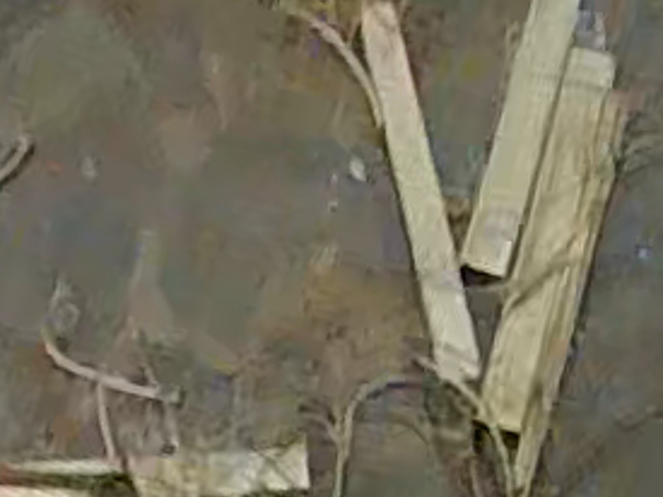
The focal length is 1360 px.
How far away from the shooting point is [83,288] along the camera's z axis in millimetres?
694

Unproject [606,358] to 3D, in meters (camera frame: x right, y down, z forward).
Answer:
(0.138, 0.055, 0.678)

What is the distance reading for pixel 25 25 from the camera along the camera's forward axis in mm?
756

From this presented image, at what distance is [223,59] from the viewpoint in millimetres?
747

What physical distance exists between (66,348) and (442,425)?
0.618 feet

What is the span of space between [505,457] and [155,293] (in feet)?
0.64

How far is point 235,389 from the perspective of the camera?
0.67m

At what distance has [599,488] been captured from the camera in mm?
651

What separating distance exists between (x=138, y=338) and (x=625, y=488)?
0.25 metres

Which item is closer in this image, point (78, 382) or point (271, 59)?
point (78, 382)

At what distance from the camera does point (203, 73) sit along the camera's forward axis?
2.440ft

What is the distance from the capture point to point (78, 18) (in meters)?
0.76

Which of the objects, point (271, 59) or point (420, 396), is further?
point (271, 59)

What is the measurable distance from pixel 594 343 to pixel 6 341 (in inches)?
11.49

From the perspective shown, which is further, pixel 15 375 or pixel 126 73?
pixel 126 73

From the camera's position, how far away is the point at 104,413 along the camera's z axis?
2.185ft

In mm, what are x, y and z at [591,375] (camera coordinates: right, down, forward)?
(130, 63, 674)

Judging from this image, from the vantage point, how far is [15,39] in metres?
0.75

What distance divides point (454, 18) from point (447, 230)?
127 mm

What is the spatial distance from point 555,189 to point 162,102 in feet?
0.71

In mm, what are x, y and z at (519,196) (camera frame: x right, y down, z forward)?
(99, -27, 708)
